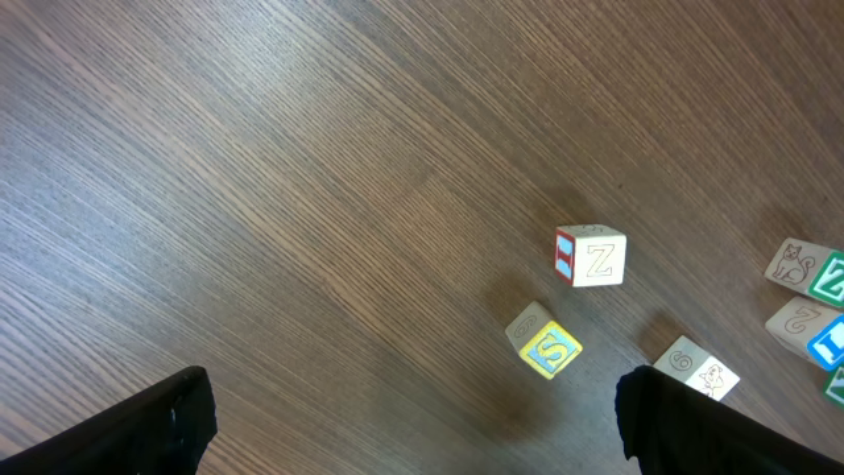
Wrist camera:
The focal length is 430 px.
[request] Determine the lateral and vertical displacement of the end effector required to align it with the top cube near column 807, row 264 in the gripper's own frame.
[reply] Aligning the claw with the top cube near column 807, row 264 in the gripper frame takes 24.1 cm to the right and 5.9 cm down.
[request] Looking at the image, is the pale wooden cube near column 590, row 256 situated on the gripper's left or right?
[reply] Right, I think.
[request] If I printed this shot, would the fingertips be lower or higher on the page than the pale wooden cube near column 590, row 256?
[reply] In the shot, the fingertips appear lower than the pale wooden cube near column 590, row 256.
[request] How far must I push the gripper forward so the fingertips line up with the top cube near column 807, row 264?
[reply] 16.2 cm from the fingertips.
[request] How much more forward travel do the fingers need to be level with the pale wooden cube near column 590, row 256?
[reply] Still 14.4 cm.
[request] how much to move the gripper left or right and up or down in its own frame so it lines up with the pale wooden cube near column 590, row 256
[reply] To line the gripper up with the pale wooden cube near column 590, row 256 in its own frame, it should move 9.5 cm to the right and 4.4 cm down.
